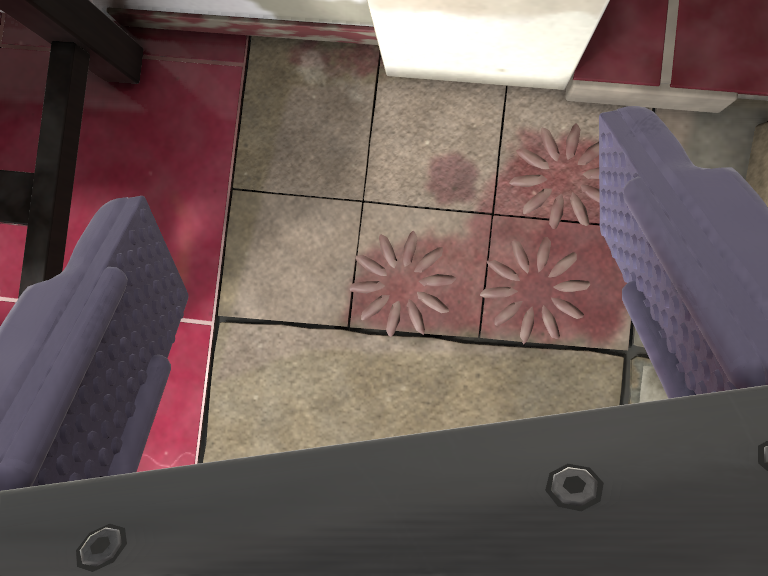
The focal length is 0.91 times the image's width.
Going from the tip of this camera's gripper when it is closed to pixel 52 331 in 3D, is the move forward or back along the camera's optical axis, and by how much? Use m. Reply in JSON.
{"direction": "back", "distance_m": 0.039}

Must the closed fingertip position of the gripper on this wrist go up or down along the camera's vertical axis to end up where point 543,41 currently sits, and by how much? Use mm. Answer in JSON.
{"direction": "up", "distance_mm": 199}

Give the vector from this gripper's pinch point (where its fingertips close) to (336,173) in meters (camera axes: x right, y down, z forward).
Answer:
(-0.049, -0.106, 0.600)

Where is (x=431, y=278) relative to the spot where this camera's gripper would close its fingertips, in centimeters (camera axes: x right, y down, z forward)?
(5.1, 0.7, 58.4)

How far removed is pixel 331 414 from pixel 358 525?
0.692 meters

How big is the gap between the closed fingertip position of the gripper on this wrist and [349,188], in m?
0.605

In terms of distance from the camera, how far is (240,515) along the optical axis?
0.065 metres

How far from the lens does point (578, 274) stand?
2.373 feet

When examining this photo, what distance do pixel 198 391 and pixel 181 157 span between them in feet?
0.841

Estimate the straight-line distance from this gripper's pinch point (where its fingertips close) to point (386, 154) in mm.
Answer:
608

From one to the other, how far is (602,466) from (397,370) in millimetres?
679

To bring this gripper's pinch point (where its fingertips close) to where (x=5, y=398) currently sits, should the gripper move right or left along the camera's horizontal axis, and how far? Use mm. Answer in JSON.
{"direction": "left", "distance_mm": 53}

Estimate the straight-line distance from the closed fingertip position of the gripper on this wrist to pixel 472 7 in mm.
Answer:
465

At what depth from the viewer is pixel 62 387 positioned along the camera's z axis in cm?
10.4

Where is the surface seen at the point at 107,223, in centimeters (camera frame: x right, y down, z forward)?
(-5.5, -1.3, 14.0)

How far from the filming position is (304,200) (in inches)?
29.69

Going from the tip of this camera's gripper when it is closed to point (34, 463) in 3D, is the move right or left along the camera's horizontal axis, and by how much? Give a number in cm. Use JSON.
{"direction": "left", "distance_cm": 4.5}

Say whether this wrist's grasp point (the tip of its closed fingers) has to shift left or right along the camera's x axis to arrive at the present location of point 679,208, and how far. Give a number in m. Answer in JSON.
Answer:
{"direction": "right", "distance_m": 0.047}

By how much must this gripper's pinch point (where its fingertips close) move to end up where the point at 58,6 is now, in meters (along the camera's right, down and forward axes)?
(-0.283, -0.229, 0.460)

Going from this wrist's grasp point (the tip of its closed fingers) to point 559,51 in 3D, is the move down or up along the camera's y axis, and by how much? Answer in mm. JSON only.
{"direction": "up", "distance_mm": 196}
